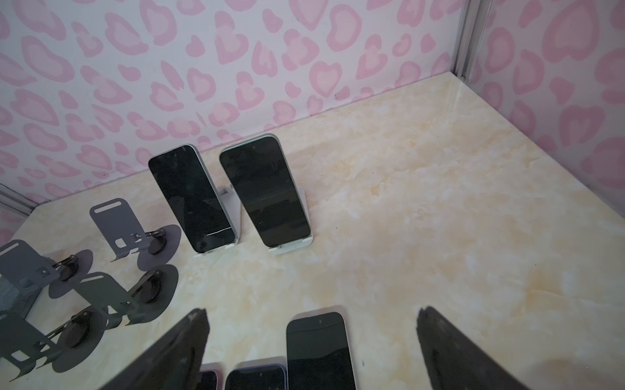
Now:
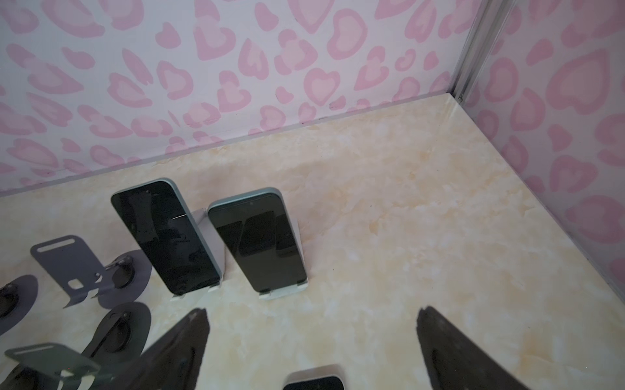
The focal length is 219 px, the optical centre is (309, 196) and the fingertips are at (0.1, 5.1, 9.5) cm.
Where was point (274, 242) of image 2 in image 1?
[282, 201]
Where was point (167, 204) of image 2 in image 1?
[191, 166]
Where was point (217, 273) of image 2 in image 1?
[234, 234]
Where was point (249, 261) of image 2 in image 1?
[261, 218]
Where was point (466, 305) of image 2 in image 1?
[467, 249]
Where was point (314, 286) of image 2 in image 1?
[319, 242]
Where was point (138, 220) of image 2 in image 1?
[168, 181]
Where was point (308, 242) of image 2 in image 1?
[314, 207]
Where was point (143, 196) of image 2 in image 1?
[172, 159]
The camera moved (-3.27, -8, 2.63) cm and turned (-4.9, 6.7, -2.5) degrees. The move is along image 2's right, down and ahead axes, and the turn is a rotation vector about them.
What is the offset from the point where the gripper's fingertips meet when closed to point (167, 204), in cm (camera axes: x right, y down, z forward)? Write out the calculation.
Match in image 1: (191, 166)
Lens distortion: small
Without the rotation = (191, 166) rotated by (4.9, -6.7, 2.5) degrees = (155, 137)
Parallax in y = 137 - 204 = -67 px
Pixels from centre = 137 - 196 = -59 px
Depth = (focal length * move down - pixels from centre * move ahead) / parallax = (219 * (-8) - (-59) * 2.63) / (-67) = (-1752 - (-155.17)) / (-67) = -1596.83 / (-67) = 23.8 cm
Right of the camera = (x - centre x) * depth / focal length = (167 - 309) * 23.8 / 219 = -15.4 cm
Down from the camera = (y - centre y) * depth / focal length = (204 - 196) * 23.8 / 219 = 0.9 cm
From the fingertips = (right, down, depth) - fingertips = (-15.4, 0.9, 23.8) - (0.1, 5.1, 9.5) = (-15.5, -4.2, 14.3) cm
Would closing now pinch that exact spot? no
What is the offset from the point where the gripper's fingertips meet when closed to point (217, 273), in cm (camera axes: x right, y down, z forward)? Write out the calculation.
Match in image 1: (234, 234)
Lens distortion: small
Without the rotation = (234, 234) rotated by (4.9, -6.7, 2.5) degrees = (204, 212)
Parallax in y = 212 - 273 = -61 px
Pixels from centre = 212 - 196 = 16 px
Depth = (focal length * move down - pixels from centre * move ahead) / parallax = (219 * (-8) - 16 * 2.63) / (-61) = (-1752 - 42.08) / (-61) = -1794.08 / (-61) = 29.4 cm
Right of the camera: about -12.3 cm
Down from the camera: about 9.7 cm
From the fingertips = (right, down, depth) - fingertips = (-12.3, 9.7, 29.4) - (0.1, 5.1, 9.5) = (-12.4, 4.6, 19.9) cm
Would closing now pinch that exact spot? no
